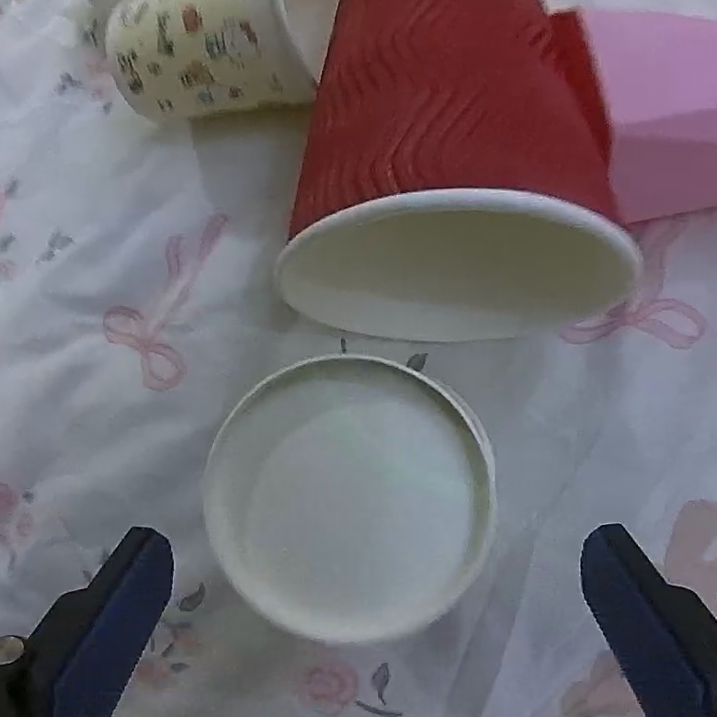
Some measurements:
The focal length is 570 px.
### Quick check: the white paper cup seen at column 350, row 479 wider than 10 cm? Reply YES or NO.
NO.

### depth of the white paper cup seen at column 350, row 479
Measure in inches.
Roughly 3.8 in.

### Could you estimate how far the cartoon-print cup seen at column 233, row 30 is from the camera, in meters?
Roughly 0.136 m.

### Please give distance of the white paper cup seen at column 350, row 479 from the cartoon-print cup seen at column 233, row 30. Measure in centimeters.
Roughly 12.8 cm.

